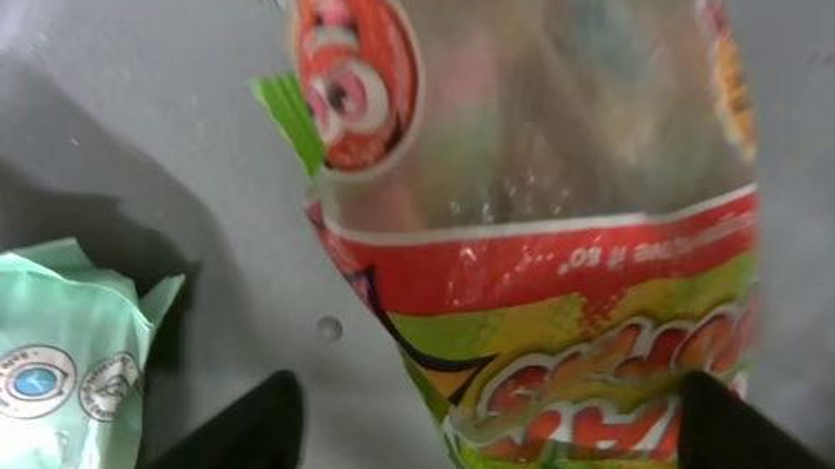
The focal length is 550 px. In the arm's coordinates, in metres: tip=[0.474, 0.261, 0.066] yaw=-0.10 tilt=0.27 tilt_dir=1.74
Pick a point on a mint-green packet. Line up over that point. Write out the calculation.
Mint-green packet: pixel (52, 322)
Where the gripper would land: (477, 401)
Gap right in the image ≈ -0.093 m
Gap up in the image ≈ 0.005 m
Image right, in the arm's axes = (cos(yaw), sin(yaw)) = (cos(-0.10), sin(-0.10)) = (0.995, -0.100)
Image up, in the arm's axes = (-sin(yaw), cos(yaw)) = (0.100, 0.995)
Move = gap right × image right + gap up × image up = -0.093 × (0.995, -0.100) + 0.005 × (0.100, 0.995) = (-0.092, 0.014) m
Target = tip + move = (0.474, 0.261) + (-0.092, 0.014) = (0.382, 0.275) m
Length of the move = √((-0.092)² + 0.014²) = 0.093 m
Lined up before moving (within 0.02 m)? 0.093 ≥ 0.02, so no
